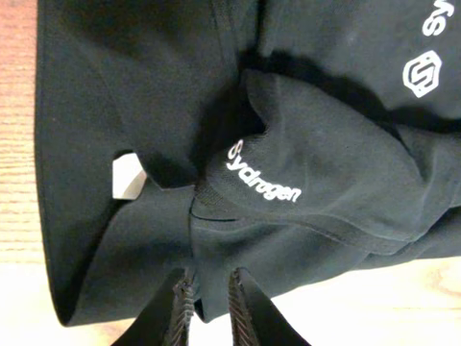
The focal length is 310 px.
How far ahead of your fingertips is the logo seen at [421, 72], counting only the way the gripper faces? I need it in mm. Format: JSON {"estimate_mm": 106}
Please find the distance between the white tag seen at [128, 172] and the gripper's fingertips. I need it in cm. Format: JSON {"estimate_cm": 9.6}
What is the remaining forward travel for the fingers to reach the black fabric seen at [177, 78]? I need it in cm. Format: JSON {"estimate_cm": 8.5}
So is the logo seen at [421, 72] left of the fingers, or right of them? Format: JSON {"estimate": "right"}
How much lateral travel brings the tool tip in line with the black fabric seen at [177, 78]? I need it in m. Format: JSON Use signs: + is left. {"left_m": 0.016}
